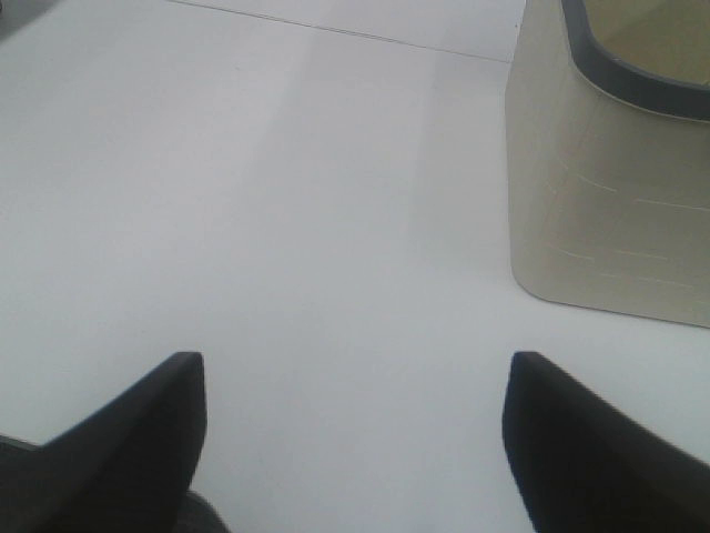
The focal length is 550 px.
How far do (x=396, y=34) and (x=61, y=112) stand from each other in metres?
0.388

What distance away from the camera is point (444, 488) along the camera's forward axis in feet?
1.116

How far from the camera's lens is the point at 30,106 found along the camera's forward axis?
0.551 m

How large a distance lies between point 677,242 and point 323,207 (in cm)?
27.0

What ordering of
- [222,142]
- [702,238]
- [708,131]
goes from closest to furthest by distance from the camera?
[708,131]
[702,238]
[222,142]

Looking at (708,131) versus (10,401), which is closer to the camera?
(708,131)

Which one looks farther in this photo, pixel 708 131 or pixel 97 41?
pixel 97 41

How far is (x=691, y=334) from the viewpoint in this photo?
0.426 meters

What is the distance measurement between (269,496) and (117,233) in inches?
9.66

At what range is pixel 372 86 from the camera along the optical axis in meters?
0.614

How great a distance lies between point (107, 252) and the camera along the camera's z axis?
440 mm

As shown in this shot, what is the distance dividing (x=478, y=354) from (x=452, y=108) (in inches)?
11.78

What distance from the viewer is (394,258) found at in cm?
45.6

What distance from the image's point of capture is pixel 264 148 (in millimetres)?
533

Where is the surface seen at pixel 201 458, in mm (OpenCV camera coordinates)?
(-94, 129, 343)

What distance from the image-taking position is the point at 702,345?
42.0cm

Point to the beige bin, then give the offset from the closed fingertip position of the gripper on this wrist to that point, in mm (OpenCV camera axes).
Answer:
(604, 188), offset (151, -67, 219)

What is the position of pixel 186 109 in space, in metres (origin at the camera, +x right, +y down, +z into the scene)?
(-0.170, -0.139, 0.564)
